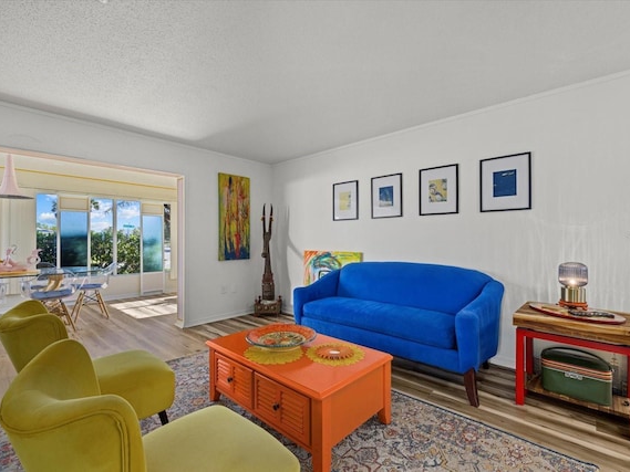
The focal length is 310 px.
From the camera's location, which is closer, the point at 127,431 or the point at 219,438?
the point at 127,431

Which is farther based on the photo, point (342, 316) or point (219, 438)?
point (342, 316)

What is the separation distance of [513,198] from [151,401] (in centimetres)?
336

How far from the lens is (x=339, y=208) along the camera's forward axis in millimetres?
4444

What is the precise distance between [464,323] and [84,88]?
11.8 ft

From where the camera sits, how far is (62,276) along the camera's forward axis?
4242mm

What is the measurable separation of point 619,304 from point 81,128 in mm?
5329

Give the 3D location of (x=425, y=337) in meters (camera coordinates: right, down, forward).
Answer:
(0.92, 0.85, 2.60)

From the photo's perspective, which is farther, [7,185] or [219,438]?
[7,185]

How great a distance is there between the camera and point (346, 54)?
220cm

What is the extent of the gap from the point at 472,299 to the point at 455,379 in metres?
0.73

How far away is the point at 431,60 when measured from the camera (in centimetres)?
227

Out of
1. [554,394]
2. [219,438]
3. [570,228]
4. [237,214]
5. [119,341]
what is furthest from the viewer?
[237,214]

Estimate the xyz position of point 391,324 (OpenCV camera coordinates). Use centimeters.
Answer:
(69, 80, 284)

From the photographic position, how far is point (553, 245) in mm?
2783

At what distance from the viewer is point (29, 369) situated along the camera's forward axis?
911mm

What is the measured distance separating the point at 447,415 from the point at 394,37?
2.56m

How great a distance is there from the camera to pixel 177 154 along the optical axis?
4.24m

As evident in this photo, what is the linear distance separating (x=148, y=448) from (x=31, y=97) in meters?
3.28

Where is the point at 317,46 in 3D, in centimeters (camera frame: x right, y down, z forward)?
(1, -127, 210)

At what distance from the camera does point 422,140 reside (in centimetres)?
360

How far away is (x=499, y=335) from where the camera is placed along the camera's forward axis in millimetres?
3054

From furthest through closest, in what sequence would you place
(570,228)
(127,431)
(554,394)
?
1. (570,228)
2. (554,394)
3. (127,431)
